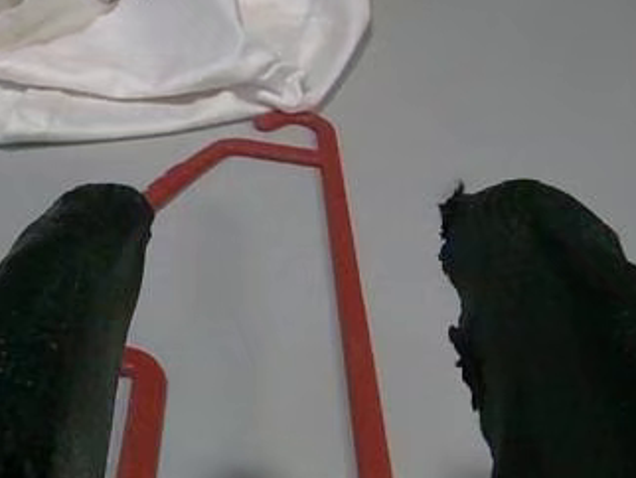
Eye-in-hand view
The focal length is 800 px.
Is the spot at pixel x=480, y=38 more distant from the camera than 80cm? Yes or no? No
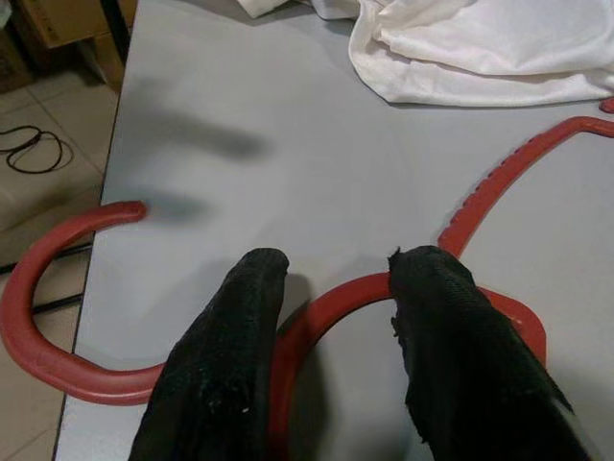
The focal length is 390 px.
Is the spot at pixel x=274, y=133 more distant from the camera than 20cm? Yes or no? No
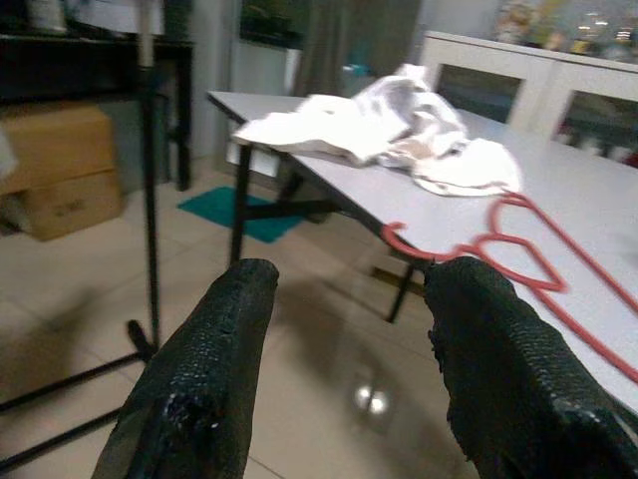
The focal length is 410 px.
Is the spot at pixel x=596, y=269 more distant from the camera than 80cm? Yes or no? No
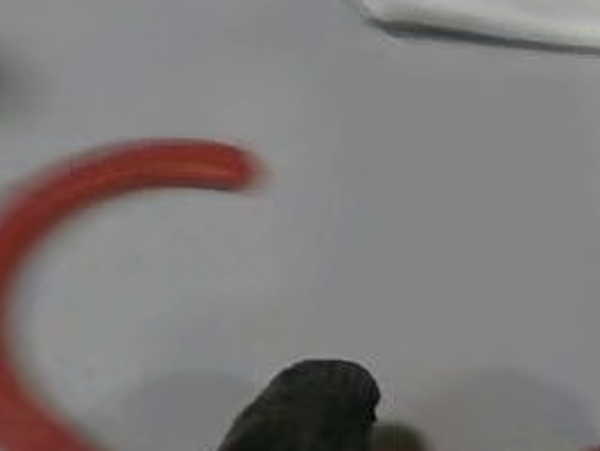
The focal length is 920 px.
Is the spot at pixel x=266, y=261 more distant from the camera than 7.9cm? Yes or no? Yes
